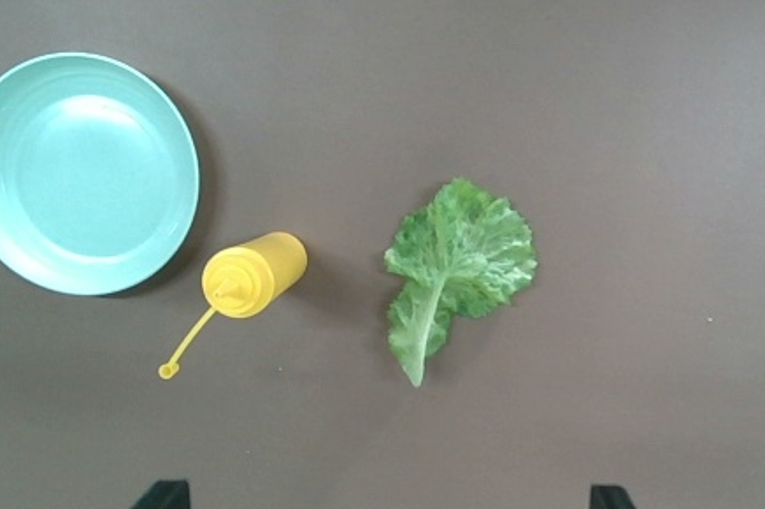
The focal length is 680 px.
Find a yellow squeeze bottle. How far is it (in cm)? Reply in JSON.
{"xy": [253, 272], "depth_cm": 44.4}
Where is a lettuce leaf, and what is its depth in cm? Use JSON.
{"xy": [455, 269], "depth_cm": 56.9}
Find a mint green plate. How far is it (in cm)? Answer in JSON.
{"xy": [81, 172], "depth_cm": 57.6}
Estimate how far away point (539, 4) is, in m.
0.565
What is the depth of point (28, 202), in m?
0.578
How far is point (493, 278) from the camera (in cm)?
57.4
